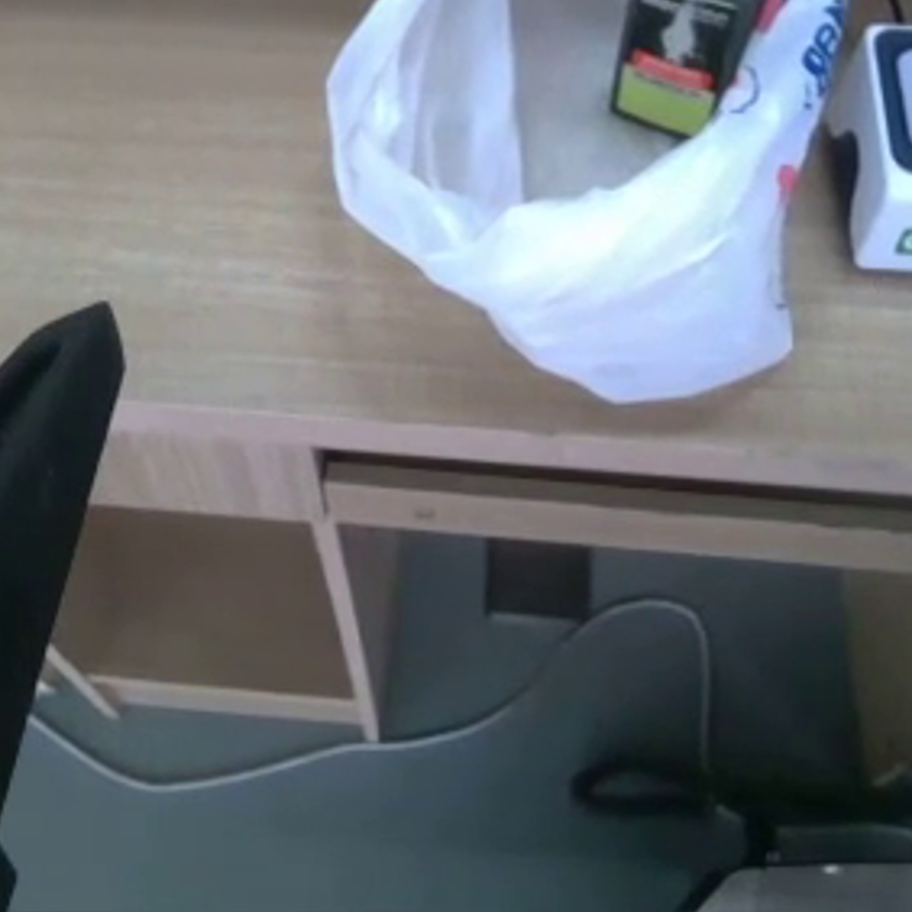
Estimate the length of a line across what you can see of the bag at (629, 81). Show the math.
Actual size ~ 21.9 cm
Edge pixels: (352, 36), (818, 112)
Size in pixels = sqrt((818 - 352)**2 + (112 - 36)**2) = 472 px
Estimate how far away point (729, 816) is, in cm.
105.4
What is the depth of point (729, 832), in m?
1.045
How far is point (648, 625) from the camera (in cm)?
115.9
